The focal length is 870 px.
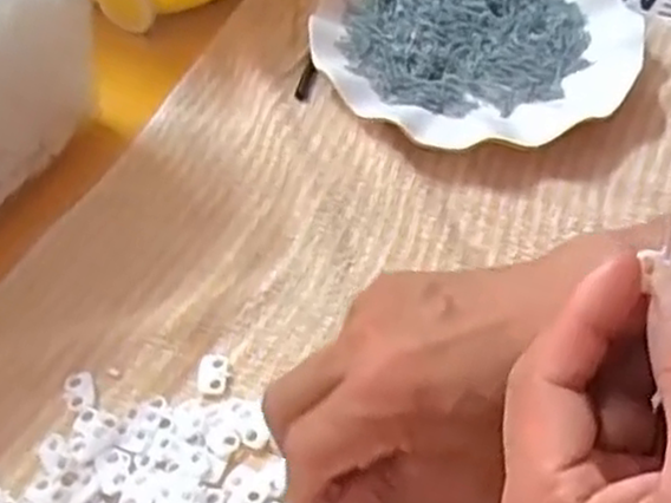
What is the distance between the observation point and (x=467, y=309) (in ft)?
1.003

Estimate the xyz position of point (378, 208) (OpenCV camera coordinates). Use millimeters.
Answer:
(22, -22, 438)

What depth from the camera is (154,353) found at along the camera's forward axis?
1.282ft

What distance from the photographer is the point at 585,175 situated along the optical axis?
0.451 metres

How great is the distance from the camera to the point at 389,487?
1.043ft

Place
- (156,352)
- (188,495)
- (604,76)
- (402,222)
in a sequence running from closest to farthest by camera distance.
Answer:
(188,495) < (156,352) < (402,222) < (604,76)

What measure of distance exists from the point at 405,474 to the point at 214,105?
0.254 m

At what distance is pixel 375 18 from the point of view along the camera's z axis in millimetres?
509

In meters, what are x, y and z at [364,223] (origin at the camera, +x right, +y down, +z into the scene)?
(0.014, -0.014, 0.434)

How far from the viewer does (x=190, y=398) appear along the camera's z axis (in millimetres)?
375

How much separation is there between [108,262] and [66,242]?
0.085 ft

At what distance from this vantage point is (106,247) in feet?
1.417

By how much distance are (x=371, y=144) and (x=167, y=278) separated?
5.09 inches

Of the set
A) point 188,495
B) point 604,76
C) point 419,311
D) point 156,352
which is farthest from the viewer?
point 604,76

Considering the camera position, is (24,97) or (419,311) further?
(24,97)

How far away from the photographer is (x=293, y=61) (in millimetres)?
502

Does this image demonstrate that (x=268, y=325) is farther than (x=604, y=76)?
No

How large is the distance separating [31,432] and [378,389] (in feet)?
0.563

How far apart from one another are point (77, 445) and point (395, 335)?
15.2cm

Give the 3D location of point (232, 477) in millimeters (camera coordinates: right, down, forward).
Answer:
(-42, 91, 351)

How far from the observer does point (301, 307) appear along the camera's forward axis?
0.407 meters

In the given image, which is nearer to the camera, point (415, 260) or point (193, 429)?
point (193, 429)

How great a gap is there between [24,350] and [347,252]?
157 millimetres
